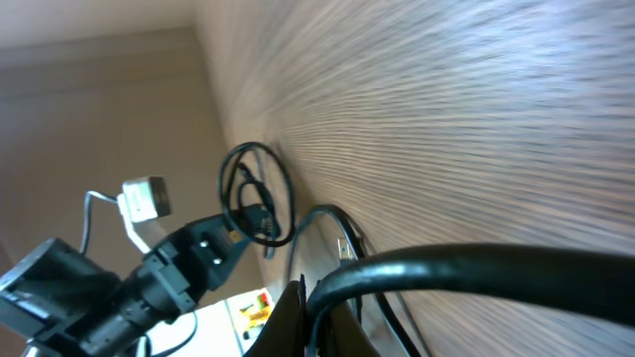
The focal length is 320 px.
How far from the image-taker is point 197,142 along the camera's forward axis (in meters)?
0.889

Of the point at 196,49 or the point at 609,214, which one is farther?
the point at 196,49

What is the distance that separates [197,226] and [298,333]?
0.866ft

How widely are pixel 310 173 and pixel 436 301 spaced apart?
0.128 meters

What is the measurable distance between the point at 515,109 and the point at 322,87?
0.360ft

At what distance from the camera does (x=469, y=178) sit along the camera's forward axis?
0.093m

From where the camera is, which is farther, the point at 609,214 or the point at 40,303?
the point at 40,303

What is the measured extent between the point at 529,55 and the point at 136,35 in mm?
961

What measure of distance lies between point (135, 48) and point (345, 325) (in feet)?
3.132

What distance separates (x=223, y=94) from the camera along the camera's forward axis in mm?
570

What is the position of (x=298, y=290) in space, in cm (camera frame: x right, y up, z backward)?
(-0.4, -2.9, -8.4)

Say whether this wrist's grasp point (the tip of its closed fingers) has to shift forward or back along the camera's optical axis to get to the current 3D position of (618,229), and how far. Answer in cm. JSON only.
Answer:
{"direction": "back", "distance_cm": 3.3}

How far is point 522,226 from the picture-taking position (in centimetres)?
8.1

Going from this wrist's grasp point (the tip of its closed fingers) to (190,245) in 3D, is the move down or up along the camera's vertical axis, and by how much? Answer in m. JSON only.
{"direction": "down", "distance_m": 0.028}

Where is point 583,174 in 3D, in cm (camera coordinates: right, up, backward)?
(5.5, 0.1, -6.4)

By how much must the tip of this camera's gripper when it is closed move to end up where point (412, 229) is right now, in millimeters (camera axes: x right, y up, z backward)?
(39, 14, -34)

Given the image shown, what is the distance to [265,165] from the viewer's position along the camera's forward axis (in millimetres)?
383

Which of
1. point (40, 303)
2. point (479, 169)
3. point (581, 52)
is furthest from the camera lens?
point (40, 303)

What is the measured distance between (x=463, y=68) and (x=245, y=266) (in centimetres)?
77.9

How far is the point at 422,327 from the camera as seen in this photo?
0.472 feet

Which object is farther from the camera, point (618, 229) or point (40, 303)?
point (40, 303)

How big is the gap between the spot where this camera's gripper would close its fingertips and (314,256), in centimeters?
20.1

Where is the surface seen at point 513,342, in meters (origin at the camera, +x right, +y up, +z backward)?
(0.059, -0.049, -0.095)

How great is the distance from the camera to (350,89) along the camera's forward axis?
0.143 metres

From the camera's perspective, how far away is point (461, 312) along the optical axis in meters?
0.114

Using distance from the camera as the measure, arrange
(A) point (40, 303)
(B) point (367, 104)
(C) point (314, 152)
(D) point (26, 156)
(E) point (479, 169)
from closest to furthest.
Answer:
(E) point (479, 169), (B) point (367, 104), (C) point (314, 152), (A) point (40, 303), (D) point (26, 156)

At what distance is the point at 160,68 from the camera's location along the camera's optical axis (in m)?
0.841
